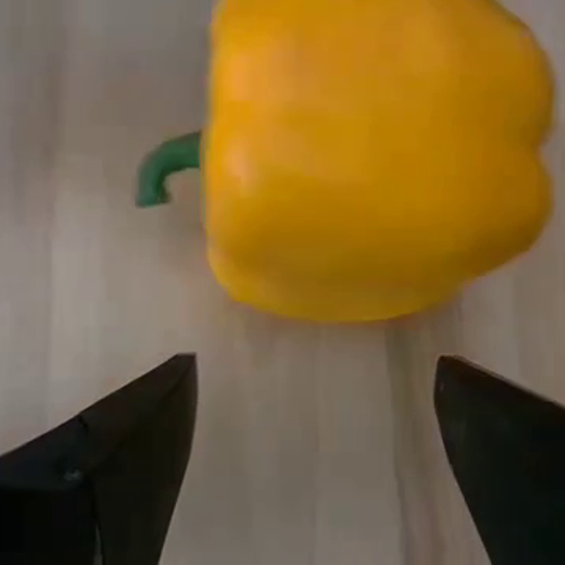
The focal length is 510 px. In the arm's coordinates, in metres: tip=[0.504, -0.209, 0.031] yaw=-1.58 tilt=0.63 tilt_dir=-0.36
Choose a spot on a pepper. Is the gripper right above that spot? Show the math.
Pepper: at (371, 149)
Spot straight below the gripper: (264, 384)
Error right in the image ≈ 0.000 m
Error up in the image ≈ 0.035 m
Image right, in the arm's axes = (cos(yaw), sin(yaw)) = (cos(-1.58), sin(-1.58)) = (-0.009, -1.000)
Image up, in the arm's axes = (-sin(yaw), cos(yaw)) = (1.000, -0.009)
Move = error right × image right + error up × image up = 0.000 × (-0.009, -1.000) + 0.035 × (1.000, -0.009) = (0.035, 0.000) m
Target = tip + move = (0.504, -0.209) + (0.035, 0.000) = (0.539, -0.209) m
Length of the move = √(0.035² + 0.000²) = 0.035 m
Lined up (within 0.02 m)? 0.035 ≥ 0.02, so no
